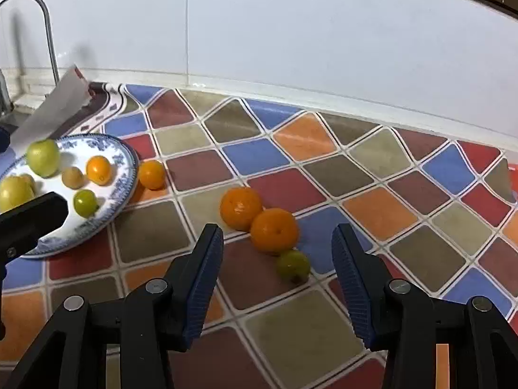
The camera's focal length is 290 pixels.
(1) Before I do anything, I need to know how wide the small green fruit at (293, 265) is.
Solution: 3.0 centimetres.
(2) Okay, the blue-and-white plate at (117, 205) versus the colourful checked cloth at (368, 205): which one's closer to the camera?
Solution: The blue-and-white plate.
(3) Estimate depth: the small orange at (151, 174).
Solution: 29.6 centimetres.
